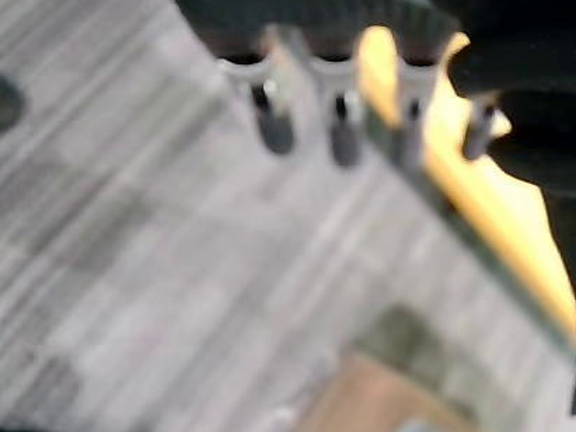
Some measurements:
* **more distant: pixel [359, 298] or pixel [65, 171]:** pixel [359, 298]
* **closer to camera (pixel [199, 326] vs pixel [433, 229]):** pixel [199, 326]
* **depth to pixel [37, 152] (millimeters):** 531
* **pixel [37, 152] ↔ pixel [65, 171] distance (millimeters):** 32
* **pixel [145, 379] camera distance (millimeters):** 559
